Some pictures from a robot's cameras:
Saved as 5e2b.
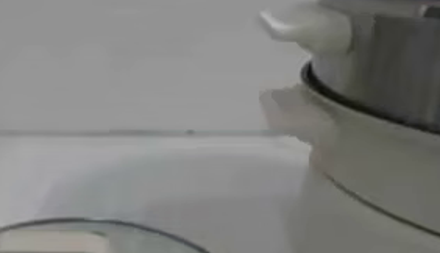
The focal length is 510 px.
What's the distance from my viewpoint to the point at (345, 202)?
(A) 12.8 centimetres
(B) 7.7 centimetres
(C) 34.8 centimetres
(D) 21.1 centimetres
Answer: (C)
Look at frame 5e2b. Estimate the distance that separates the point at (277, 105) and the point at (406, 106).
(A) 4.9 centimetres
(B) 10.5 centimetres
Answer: (B)
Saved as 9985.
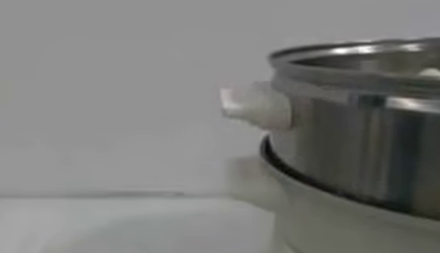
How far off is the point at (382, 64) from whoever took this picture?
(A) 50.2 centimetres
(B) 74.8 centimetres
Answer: (A)
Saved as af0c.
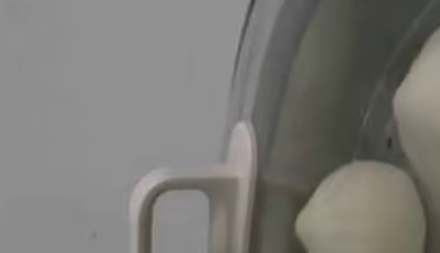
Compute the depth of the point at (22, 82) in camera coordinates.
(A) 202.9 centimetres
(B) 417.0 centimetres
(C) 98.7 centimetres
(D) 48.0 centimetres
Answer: (D)
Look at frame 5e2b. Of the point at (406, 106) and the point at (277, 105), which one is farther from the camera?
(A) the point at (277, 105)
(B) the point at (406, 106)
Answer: (A)
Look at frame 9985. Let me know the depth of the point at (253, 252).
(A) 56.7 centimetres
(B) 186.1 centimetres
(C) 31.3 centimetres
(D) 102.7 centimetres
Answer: (A)
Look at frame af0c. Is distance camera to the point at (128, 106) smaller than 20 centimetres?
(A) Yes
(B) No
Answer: (B)
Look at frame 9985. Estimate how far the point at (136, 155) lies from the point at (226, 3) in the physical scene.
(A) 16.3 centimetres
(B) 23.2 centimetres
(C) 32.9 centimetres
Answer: (B)
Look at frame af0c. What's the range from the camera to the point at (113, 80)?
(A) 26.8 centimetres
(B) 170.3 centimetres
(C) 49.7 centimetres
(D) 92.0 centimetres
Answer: (C)
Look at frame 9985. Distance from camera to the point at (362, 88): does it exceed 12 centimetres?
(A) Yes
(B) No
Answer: (A)
